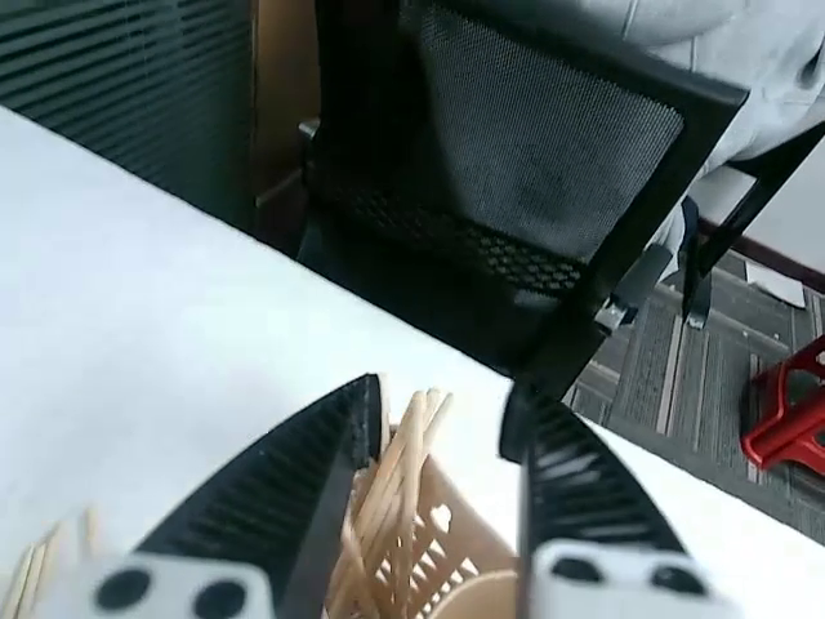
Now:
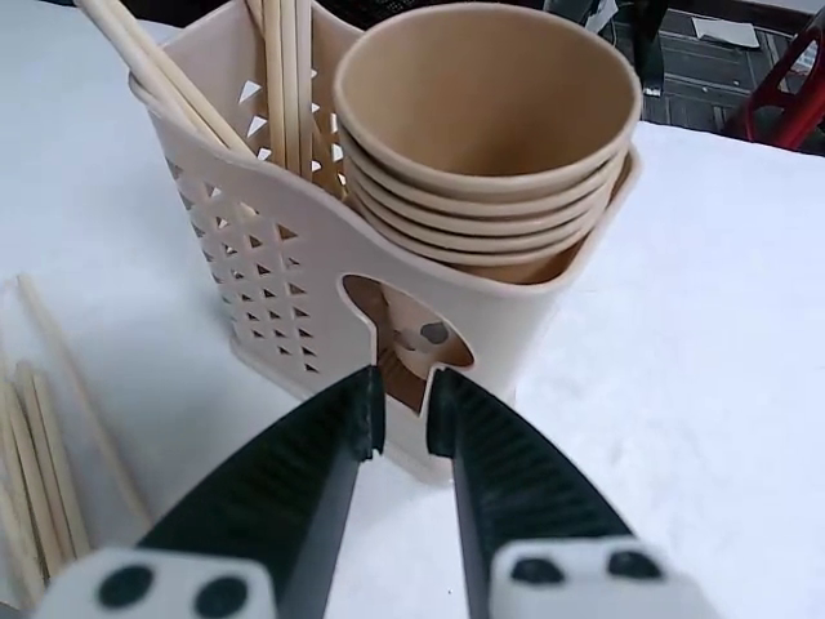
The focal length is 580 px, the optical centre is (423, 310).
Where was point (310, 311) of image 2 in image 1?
out of view
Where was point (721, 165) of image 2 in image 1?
[745, 535]
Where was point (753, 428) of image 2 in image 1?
out of view
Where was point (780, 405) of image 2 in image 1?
out of view
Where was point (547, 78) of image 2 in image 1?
out of view
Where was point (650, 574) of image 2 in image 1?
on the gripper
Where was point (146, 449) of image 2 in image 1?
out of view
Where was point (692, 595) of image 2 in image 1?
on the gripper
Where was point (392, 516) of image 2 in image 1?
out of view
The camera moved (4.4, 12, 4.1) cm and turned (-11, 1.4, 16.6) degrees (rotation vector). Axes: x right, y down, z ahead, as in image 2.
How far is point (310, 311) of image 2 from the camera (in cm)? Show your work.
In image 1: out of view, so can't triangulate
Depth by eye ≈ 22.1 cm
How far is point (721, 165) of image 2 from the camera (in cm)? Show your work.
In image 1: (745, 535)
Lens distortion: small
Corrected for the turn = (745, 535) rotated by (11, -1.4, -16.6) degrees = (748, 322)
Parallax in y = 322 − 165 = 157 px
Pixels from centre = 322 − 310 = 12 px
Depth = (focal length × move down − pixels from centre × move ahead) / parallax = (580 × 12 − 12 × 4.1) / 157 = (6960 − 49.2) / 157 = 6910.8 / 157 = 44.0 cm
